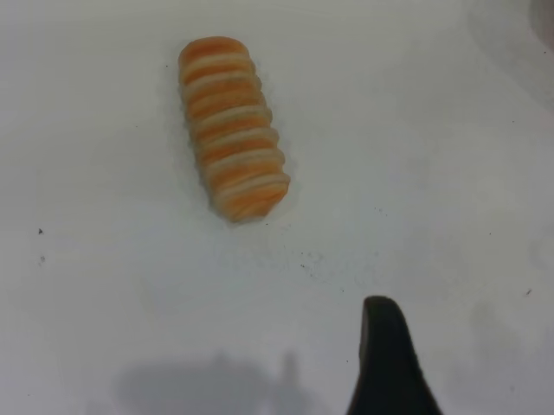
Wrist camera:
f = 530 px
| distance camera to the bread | 34.1cm |
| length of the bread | 12.4cm |
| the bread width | 5.6cm |
